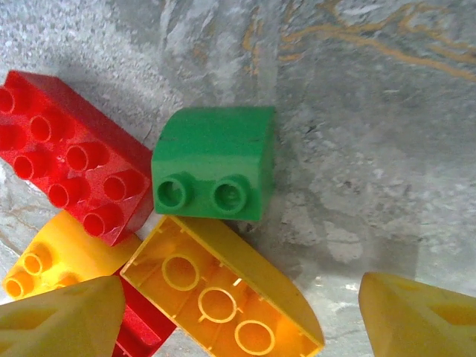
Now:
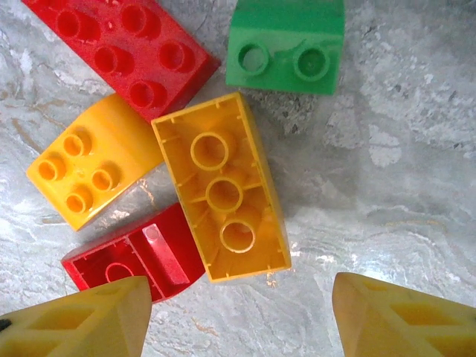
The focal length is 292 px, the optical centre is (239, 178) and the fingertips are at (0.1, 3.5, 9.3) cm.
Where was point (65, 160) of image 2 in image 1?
[30, 275]
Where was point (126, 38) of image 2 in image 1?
[74, 173]
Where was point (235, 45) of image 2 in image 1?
[155, 183]
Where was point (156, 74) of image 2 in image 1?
[105, 202]
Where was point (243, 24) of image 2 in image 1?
[163, 157]
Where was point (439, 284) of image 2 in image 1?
out of view
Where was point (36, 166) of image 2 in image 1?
[4, 283]
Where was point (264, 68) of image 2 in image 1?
[183, 204]
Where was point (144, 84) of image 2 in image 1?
[95, 215]
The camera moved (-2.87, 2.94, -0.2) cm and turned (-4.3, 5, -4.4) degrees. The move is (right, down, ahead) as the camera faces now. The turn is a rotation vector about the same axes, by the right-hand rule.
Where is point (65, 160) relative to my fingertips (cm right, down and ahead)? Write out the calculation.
Same point in image 1: (30, 275)
Lens distortion: small
With the camera's turn undone = (30, 275) rotated by (4.3, -5, 4.4) degrees = (-13, 239)
Shift in y = 239 - 160 = 79 px
Pixels from centre = 239 - 178 = 61 px
Depth = (focal length * move down - pixels from centre * move ahead) / shift = (292 * 2.94 - 61 * (-0.2)) / 79 = (858.48 - (-12.2)) / 79 = 870.68 / 79 = 11.0 cm
Right of the camera = (x - centre x) * depth / focal length = (65 - 239) * 11.0 / 292 = -6.6 cm
Down from the camera = (y - centre y) * depth / focal length = (160 - 178) * 11.0 / 292 = -0.7 cm
From the fingertips = (right, down, depth) - fingertips = (-6.6, -0.7, 11.0) - (0.1, 3.5, 9.3) = (-6.7, -4.2, 1.7) cm
Between the fingers? no
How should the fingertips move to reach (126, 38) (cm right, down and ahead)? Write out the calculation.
Same point in image 1: (74, 173)
Lens distortion: small
With the camera's turn undone = (74, 173) rotated by (4.3, -5, 4.4) degrees = (39, 136)
Shift in y = 136 - 38 = 98 px
Pixels from centre = 136 - 178 = -42 px
Depth = (focal length * move down - pixels from centre * move ahead) / shift = (292 * 2.94 - (-42) * (-0.2)) / 98 = (858.48 - 8.4) / 98 = 850.08 / 98 = 8.7 cm
Right of the camera = (x - centre x) * depth / focal length = (126 - 239) * 8.7 / 292 = -3.4 cm
Down from the camera = (y - centre y) * depth / focal length = (38 - 178) * 8.7 / 292 = -4.2 cm
From the fingertips = (right, down, depth) - fingertips = (-3.4, -4.2, 8.7) - (0.1, 3.5, 9.3) = (-3.5, -7.7, -0.6) cm
Between the fingers? no
